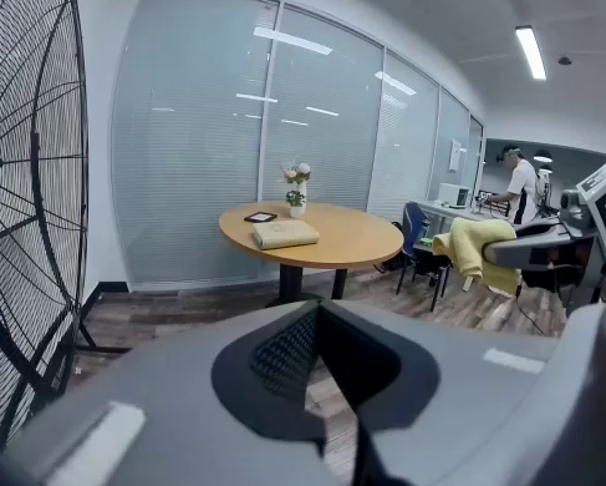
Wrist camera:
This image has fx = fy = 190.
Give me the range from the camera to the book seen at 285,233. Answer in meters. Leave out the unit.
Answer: 0.66
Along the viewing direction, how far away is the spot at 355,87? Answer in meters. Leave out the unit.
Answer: 1.28
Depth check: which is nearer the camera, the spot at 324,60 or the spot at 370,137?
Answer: spot at 324,60
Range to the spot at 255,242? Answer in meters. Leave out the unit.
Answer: 0.68
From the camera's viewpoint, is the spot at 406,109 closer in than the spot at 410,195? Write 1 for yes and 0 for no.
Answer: 1
